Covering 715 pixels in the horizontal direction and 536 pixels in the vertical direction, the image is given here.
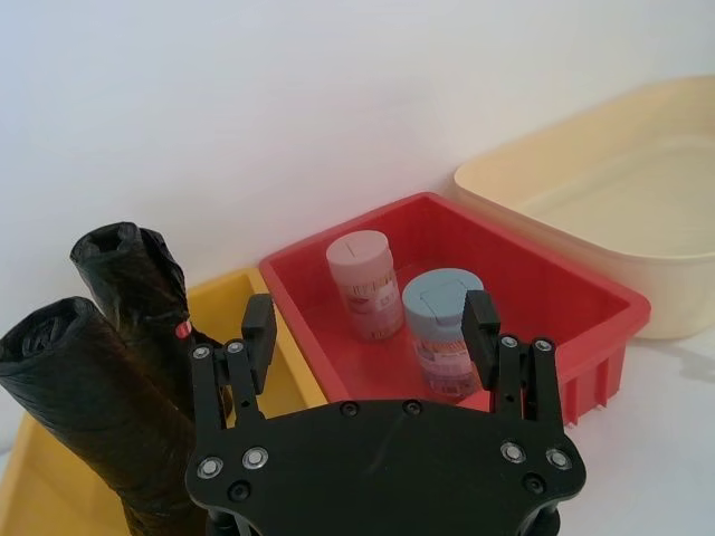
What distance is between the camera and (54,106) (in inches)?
11.21

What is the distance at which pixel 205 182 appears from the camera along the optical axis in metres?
0.345

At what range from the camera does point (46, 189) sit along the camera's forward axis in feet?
0.972

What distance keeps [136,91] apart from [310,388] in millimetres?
237

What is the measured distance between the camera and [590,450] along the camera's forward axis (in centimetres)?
26.0

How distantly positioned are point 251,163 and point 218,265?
8.9 cm

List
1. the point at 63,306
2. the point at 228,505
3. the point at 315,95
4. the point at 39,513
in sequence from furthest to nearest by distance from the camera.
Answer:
the point at 315,95 > the point at 39,513 > the point at 63,306 > the point at 228,505

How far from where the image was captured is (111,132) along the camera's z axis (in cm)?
30.4

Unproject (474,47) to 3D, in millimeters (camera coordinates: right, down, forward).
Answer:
(115, -217, 426)

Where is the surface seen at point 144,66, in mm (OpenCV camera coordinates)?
(-147, -141, 302)

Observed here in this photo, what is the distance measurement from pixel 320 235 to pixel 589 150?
1.157 ft

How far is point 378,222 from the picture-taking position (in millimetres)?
419

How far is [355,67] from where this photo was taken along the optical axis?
376 mm

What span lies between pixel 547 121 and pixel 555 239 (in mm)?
251

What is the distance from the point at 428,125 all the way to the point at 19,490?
0.416 m

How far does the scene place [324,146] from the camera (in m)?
0.385

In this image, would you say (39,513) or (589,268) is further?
(589,268)

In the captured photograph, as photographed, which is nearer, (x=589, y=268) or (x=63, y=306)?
(x=63, y=306)

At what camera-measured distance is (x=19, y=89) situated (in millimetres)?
274

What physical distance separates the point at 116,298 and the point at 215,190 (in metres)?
0.129

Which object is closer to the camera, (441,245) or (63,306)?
(63,306)

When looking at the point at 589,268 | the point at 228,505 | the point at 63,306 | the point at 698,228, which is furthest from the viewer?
the point at 698,228

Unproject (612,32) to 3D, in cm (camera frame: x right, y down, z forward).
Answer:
(29.3, -27.1, 49.8)
